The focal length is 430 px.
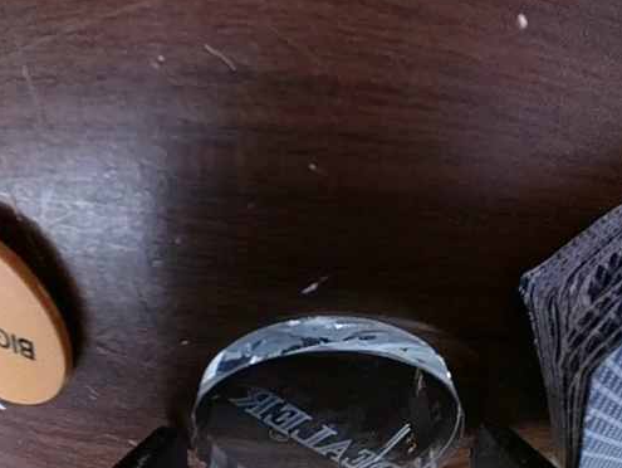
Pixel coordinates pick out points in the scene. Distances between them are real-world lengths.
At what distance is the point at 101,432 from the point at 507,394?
0.11 metres

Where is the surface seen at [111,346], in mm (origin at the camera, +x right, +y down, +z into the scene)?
(-44, 25, 85)

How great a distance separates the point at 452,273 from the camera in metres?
0.08

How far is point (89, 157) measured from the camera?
0.07 metres

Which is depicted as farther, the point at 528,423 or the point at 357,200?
the point at 528,423

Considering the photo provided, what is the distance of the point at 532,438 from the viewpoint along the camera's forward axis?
4.02 inches

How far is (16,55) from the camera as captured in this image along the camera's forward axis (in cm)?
5.8

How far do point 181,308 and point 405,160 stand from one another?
0.164 ft

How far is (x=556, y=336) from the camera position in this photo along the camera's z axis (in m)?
0.06

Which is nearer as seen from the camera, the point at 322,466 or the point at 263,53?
the point at 263,53

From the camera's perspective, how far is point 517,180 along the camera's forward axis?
6.8cm

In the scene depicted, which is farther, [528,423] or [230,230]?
[528,423]

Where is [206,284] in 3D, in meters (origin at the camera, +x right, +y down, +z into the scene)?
(-0.019, 0.009, 0.077)

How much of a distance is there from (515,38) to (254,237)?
0.06 m

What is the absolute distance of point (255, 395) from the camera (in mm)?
82

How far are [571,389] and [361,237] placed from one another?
0.143ft

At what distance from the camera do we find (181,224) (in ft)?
0.24

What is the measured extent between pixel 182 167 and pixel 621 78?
7.9 cm

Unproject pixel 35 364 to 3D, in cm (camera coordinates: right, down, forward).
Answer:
(-6.1, 2.9, 7.8)

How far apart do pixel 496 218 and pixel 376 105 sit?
30 mm

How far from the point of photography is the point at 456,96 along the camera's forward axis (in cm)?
6.2
